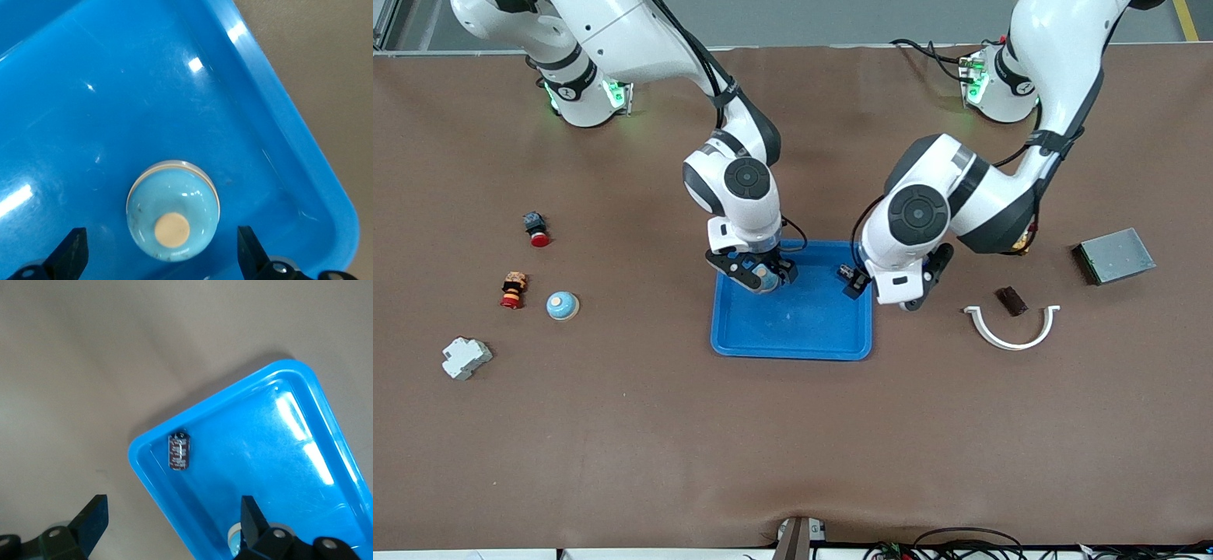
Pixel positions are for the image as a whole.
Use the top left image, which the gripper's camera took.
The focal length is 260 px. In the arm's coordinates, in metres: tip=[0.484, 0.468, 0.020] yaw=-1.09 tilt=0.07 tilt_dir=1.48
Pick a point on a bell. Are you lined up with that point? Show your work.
Bell: pixel (173, 211)
Going straight down, the gripper lands at: (162, 231)
Error right in the picture ≈ 0.008 m
Error up in the picture ≈ 0.018 m
Picture right, in the arm's axes = (cos(yaw), sin(yaw)) = (cos(-1.09), sin(-1.09)) = (0.462, -0.887)
Picture up, in the arm's axes = (-sin(yaw), cos(yaw)) = (0.887, 0.462)
Move = error right * picture right + error up * picture up = 0.008 * (0.462, -0.887) + 0.018 * (0.887, 0.462) = (0.020, 0.001) m
New position = tip + move = (0.484, 0.468) + (0.020, 0.001) = (0.504, 0.469) m
Distance to move = sqrt(0.020^2 + 0.001^2) = 0.02002 m
Lined up (within 0.02 m)? 0.02002 >= 0.02, so no
